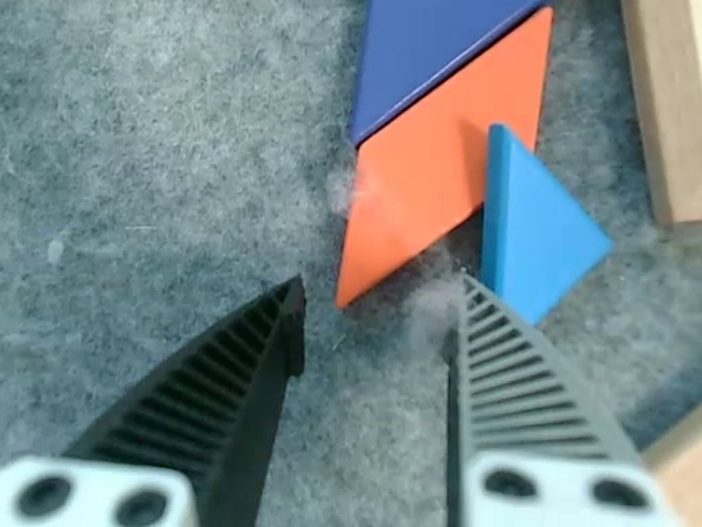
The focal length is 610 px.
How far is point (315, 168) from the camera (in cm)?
13.9
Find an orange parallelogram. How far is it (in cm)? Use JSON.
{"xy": [420, 168], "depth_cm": 12.5}
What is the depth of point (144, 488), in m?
0.073
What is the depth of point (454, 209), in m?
0.124
